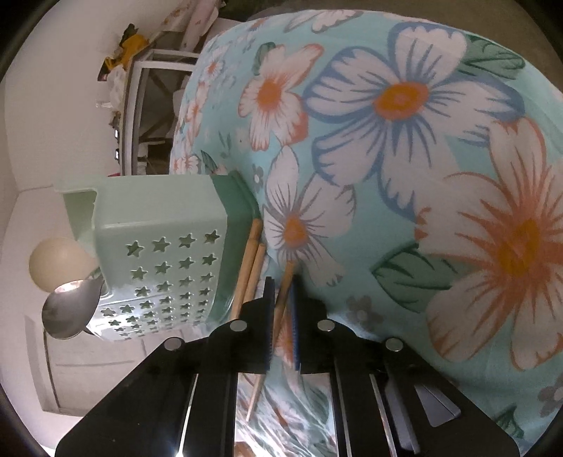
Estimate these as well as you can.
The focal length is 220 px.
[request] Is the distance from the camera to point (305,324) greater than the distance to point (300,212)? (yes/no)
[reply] No
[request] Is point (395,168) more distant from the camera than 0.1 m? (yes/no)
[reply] No
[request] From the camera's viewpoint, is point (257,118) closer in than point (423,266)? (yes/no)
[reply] No
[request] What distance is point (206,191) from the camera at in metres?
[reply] 0.120 m
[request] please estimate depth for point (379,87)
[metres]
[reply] 0.062 m
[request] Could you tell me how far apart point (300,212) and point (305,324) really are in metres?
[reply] 0.053 m
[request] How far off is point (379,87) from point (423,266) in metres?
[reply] 0.066 m
